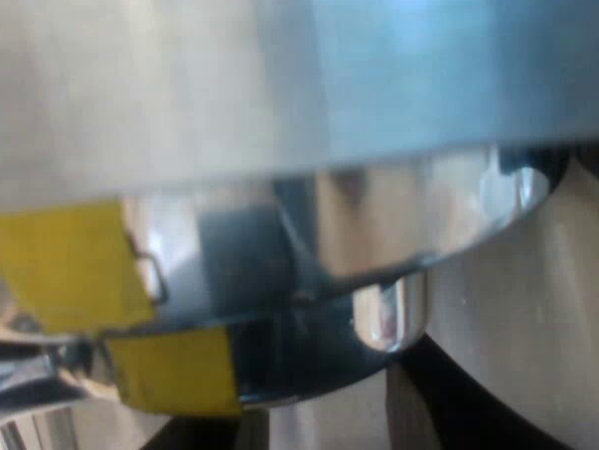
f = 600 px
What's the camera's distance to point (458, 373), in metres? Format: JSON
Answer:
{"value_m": 0.082}
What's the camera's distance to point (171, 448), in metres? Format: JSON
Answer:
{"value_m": 0.072}
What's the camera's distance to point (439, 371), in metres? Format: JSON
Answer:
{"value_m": 0.083}
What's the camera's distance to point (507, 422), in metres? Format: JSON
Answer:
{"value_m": 0.071}
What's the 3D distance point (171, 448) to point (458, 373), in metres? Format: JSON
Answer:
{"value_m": 0.039}
